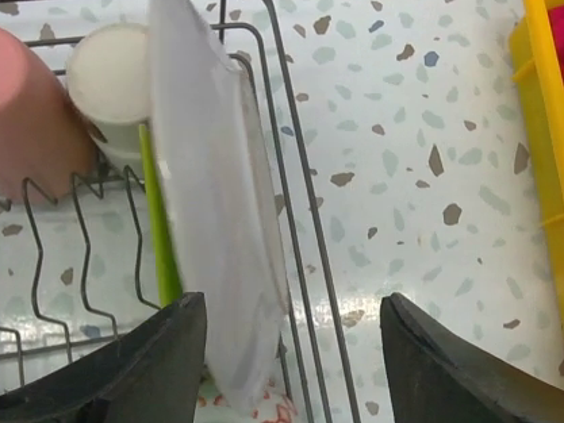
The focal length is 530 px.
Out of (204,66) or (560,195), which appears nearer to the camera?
(204,66)

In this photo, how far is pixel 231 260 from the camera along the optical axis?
0.227 metres

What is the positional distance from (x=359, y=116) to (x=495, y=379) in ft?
1.195

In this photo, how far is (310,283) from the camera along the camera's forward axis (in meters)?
0.391

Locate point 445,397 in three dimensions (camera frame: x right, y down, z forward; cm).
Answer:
(2.7, 3.0, 8.4)

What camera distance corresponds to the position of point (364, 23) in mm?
456

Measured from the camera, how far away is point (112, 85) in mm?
301

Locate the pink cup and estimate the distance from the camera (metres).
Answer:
(2, 99), 0.272 metres

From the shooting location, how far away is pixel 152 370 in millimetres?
95

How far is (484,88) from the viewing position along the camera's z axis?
45.2 cm

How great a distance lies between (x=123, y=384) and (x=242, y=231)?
6.02 inches

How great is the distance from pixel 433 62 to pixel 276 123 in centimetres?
14.7

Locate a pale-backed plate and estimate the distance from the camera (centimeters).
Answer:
(211, 180), 21.9 centimeters

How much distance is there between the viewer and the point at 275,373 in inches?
14.65

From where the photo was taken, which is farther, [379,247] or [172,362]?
[379,247]

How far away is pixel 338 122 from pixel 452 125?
9.6 cm

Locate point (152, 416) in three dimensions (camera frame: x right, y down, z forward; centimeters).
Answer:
(-2.4, 3.7, 9.5)

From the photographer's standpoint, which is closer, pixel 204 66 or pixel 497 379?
pixel 497 379

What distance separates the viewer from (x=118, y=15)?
1.426ft
